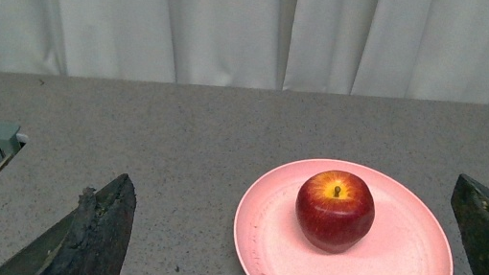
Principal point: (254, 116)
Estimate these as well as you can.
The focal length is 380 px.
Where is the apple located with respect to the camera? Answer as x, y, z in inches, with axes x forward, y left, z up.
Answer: (14.8, -3.1, -3.3)
